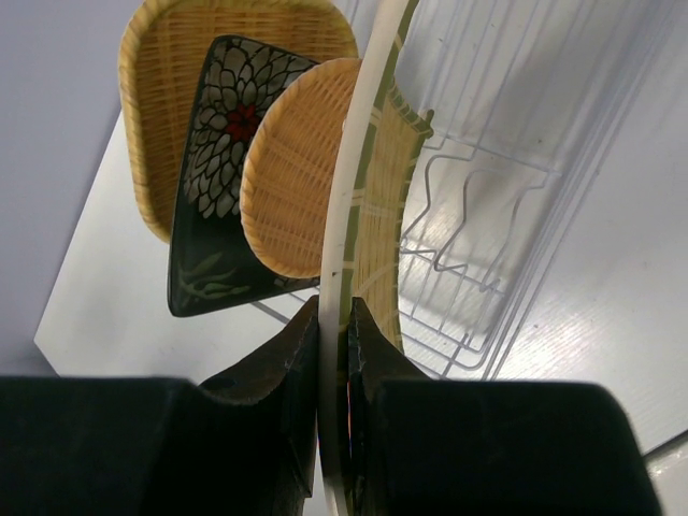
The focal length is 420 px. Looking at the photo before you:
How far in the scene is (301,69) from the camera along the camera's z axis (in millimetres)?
299

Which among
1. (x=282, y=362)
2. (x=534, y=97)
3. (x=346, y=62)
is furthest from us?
(x=534, y=97)

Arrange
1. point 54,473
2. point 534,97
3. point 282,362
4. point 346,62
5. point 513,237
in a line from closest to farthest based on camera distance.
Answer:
point 54,473 < point 282,362 < point 346,62 < point 534,97 < point 513,237

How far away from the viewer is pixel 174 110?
300 mm

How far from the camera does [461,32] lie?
1.190ft

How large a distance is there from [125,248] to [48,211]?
12.4 centimetres

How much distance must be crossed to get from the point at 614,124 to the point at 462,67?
13.1cm

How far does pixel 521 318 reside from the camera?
0.383 meters

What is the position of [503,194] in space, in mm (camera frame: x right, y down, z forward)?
(133, -55, 371)

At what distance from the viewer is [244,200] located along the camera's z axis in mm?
281

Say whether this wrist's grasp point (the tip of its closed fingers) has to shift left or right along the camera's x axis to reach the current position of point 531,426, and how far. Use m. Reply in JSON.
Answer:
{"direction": "right", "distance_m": 0.019}

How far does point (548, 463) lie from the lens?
30 millimetres

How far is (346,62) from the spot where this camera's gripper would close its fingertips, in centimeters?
21.1

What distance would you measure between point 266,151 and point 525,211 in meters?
0.226

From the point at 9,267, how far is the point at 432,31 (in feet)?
2.248

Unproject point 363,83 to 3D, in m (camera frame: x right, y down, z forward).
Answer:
(0.003, -0.043, 0.104)

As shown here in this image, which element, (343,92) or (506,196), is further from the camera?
(506,196)

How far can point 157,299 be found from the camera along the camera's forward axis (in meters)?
0.609

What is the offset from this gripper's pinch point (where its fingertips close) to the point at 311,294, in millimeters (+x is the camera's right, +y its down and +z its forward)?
(-42, 24, 330)

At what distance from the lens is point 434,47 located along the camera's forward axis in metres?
0.375

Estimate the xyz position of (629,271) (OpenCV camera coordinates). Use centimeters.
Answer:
(22.4, 1.2, 33.9)

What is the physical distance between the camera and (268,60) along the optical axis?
0.275 m

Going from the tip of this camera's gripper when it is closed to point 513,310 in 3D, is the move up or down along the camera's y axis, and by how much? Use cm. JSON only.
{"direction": "down", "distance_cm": 3.1}

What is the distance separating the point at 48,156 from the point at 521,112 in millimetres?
578

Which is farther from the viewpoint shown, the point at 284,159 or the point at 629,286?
the point at 629,286

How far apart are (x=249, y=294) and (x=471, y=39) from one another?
288 mm

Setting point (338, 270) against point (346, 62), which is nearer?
point (338, 270)
